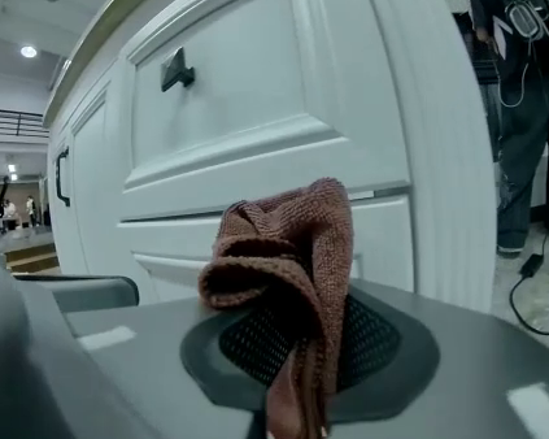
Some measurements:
Prompt: Going by depth from the camera, is the spot at pixel 195,194 the nearer one relative to the spot at pixel 303,60? Return a boolean.
Response: false

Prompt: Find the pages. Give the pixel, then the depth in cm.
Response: not in view

Prompt: Of the spot at pixel 162,85 and the cloth at 290,246, which has the smaller depth?
Response: cloth at 290,246

